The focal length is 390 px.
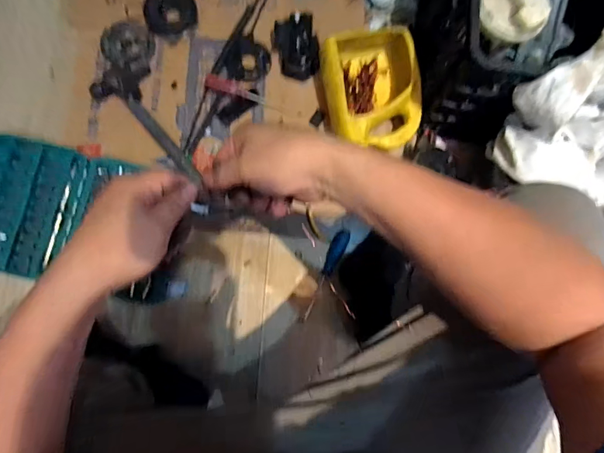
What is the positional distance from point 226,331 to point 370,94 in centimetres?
55.6

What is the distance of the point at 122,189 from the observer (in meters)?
0.292

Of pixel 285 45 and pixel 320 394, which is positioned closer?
pixel 320 394

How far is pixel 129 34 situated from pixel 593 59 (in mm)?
860

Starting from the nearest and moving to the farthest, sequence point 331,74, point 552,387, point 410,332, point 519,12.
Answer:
point 552,387, point 410,332, point 519,12, point 331,74

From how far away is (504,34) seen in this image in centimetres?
61.2

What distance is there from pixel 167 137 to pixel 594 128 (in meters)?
0.751

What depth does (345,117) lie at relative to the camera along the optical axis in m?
0.728

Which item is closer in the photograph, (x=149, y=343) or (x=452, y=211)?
(x=452, y=211)

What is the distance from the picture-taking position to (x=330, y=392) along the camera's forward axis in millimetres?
402

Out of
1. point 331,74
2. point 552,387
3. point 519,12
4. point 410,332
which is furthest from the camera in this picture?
point 331,74

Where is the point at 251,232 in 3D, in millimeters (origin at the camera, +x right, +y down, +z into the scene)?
(-101, 13, 787)

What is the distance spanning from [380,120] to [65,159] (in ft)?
2.044

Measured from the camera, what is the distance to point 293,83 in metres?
0.819

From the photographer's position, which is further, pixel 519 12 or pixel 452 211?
pixel 519 12

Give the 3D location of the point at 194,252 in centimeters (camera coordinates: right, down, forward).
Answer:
(-20.7, 5.1, 76.2)

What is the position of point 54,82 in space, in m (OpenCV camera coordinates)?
(-0.518, -0.301, 0.828)

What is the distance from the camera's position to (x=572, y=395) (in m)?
0.260

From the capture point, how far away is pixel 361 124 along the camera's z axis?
0.723 meters

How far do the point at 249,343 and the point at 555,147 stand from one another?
63.7cm

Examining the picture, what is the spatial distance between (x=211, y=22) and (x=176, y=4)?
0.077 m

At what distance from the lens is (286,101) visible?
810mm

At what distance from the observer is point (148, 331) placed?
0.747 metres
